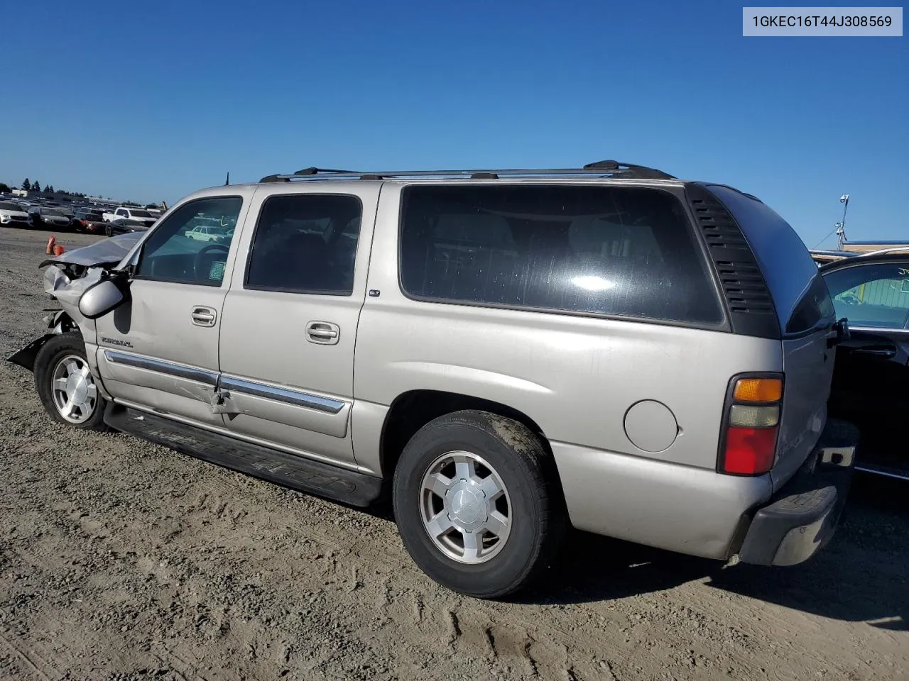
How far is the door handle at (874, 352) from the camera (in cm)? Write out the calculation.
Edges: (852, 351), (896, 353)
Actual span ≈ 26.5 cm
Apparent span = √((896 − 852)² + (353 − 351)²) = 44 px
Focal length ≈ 760 px
Distance = focal length × actual span / apparent span = 760 × 26.5 / 44 = 457.7 cm
